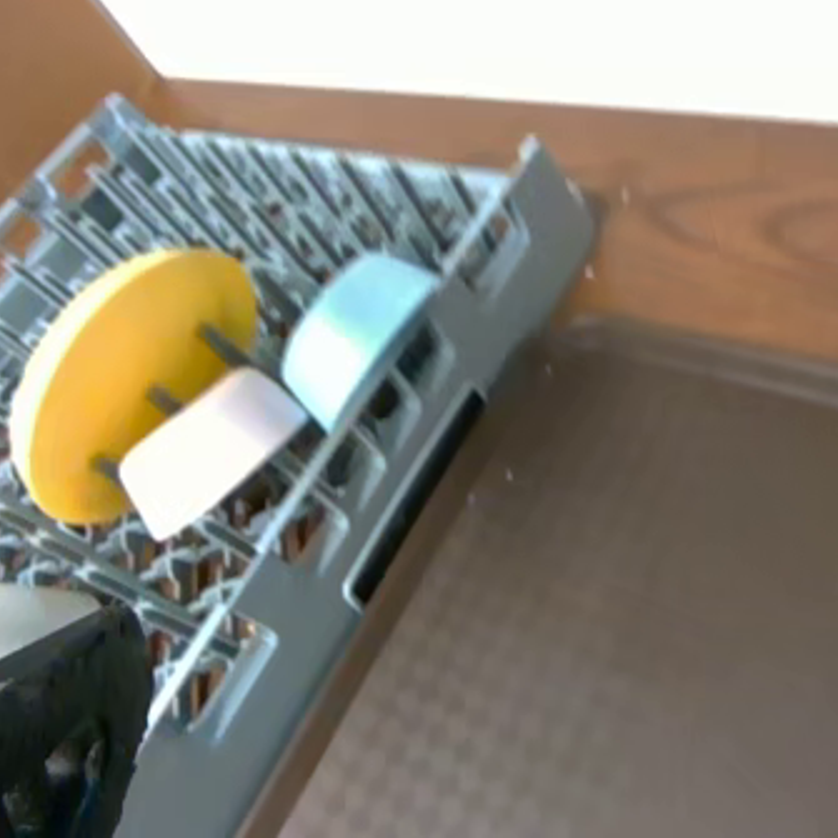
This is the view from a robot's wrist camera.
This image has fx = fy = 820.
Q1. how far ahead along the gripper direction is the yellow plate at x=121, y=346
Use mm.
A1. 342 millimetres

Q2. How far do I shift left or right to line up with the yellow plate at x=121, y=346 in mm?
A2. 233 millimetres to the left

